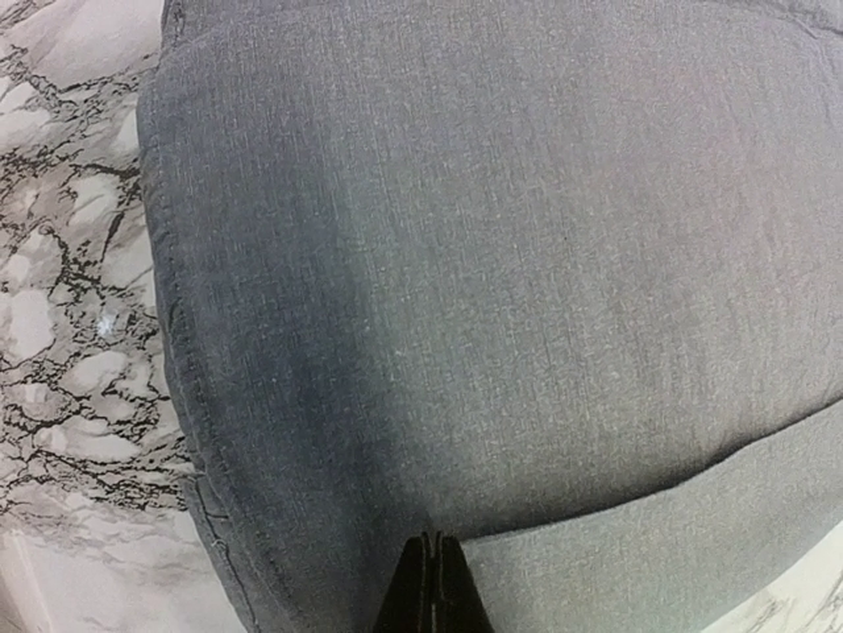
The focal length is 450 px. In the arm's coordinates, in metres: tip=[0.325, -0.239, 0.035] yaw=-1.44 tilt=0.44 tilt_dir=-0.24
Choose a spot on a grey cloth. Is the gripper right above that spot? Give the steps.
Grey cloth: pixel (498, 257)
Spot straight below the gripper: (419, 514)
Gap right in the picture ≈ 0.025 m
Gap up in the picture ≈ 0.071 m
Picture right, in the arm's axes = (cos(yaw), sin(yaw)) = (cos(-1.44), sin(-1.44)) = (0.130, -0.991)
Picture up, in the arm's axes = (-sin(yaw), cos(yaw)) = (0.991, 0.130)
Move = gap right × picture right + gap up × picture up = 0.025 × (0.130, -0.991) + 0.071 × (0.991, 0.130) = (0.074, -0.016) m
Target = tip + move = (0.325, -0.239) + (0.074, -0.016) = (0.399, -0.255) m
Distance to move = √(0.074² + (-0.016)²) = 0.076 m
Lined up (within 0.02 m)? 0.076 ≥ 0.02, so no
